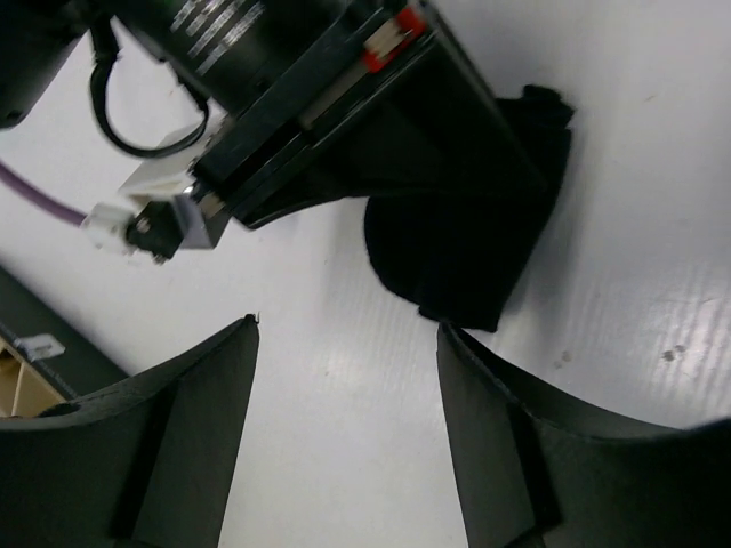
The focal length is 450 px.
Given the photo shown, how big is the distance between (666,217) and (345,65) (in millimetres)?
141

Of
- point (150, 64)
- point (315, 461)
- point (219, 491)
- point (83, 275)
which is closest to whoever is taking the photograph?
point (219, 491)

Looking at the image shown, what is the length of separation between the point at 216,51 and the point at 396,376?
0.172m

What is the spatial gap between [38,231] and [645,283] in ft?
1.491

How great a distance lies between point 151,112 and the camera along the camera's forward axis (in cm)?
31.2

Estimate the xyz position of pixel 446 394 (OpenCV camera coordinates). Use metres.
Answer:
(0.025, 0.035, 0.134)

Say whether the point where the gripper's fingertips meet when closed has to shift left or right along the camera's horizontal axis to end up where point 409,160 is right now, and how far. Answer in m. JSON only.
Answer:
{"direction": "right", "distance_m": 0.023}

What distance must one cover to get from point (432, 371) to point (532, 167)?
112 millimetres

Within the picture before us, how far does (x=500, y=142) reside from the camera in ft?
0.528

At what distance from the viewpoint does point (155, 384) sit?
3.52 inches

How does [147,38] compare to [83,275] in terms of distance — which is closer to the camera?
[147,38]

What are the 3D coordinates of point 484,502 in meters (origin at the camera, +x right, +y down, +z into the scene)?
(0.025, 0.046, 0.091)

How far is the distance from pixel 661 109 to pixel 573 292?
0.081m

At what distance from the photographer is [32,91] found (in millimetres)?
154

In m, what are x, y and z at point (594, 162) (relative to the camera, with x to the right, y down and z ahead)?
(0.098, -0.049, 0.188)

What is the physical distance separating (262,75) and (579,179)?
0.137 m

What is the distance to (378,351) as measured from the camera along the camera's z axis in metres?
0.242

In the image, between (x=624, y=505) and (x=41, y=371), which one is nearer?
(x=624, y=505)

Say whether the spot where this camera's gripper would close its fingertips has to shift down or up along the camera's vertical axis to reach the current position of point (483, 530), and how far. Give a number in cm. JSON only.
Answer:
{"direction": "down", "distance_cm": 3.5}

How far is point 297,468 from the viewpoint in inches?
10.81

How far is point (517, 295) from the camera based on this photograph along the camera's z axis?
0.207 m

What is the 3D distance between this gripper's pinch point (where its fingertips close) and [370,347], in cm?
9.8

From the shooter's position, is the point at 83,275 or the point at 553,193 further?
the point at 83,275

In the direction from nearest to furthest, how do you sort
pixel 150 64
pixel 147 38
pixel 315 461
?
1. pixel 147 38
2. pixel 315 461
3. pixel 150 64

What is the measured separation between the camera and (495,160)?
166mm

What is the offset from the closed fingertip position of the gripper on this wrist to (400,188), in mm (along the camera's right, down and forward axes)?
(20, -52, 23)

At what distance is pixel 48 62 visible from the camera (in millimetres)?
148
